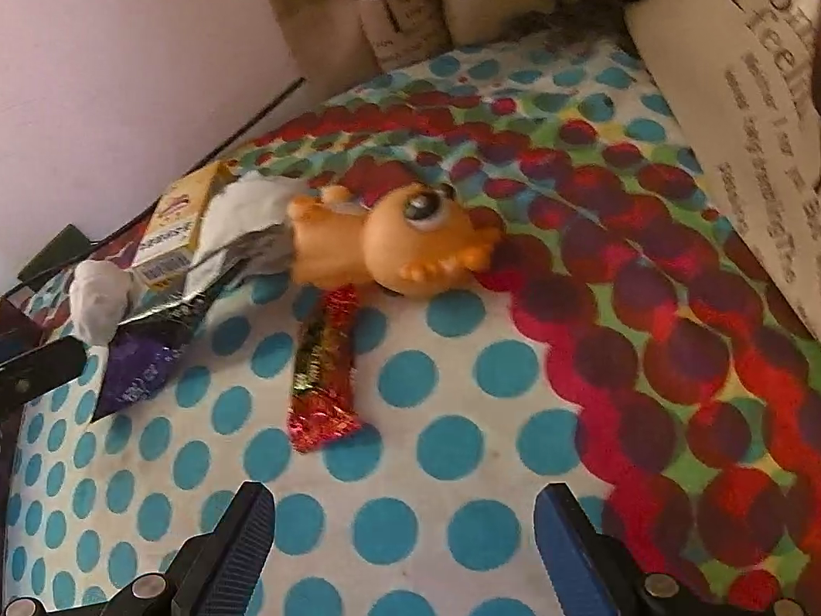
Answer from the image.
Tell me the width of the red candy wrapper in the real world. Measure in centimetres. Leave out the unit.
2.4

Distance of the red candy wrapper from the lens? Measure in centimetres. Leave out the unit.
17.8

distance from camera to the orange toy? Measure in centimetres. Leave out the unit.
16.7

